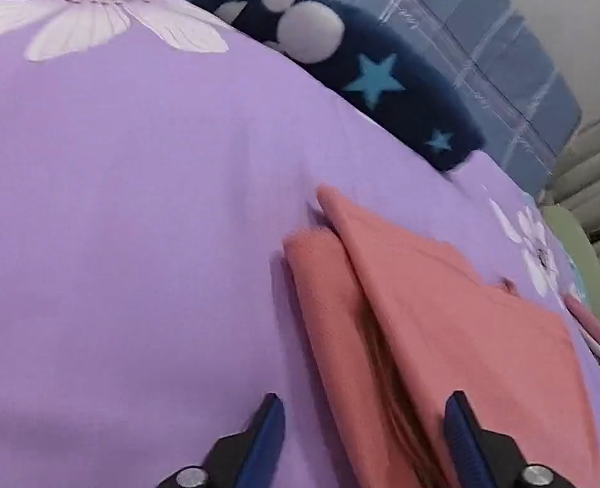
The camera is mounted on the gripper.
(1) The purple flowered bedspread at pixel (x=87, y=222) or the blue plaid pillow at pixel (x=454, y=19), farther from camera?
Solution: the blue plaid pillow
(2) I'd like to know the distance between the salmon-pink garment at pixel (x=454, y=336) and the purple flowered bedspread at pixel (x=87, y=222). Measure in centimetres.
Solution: 16.9 cm
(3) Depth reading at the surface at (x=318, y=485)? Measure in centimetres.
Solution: 11.0 cm
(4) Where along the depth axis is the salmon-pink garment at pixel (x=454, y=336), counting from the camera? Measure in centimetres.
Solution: 17.8 cm
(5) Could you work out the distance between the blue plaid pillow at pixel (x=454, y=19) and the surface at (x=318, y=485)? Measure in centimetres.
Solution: 110.1 cm
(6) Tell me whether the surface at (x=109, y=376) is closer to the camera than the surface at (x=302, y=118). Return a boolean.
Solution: true
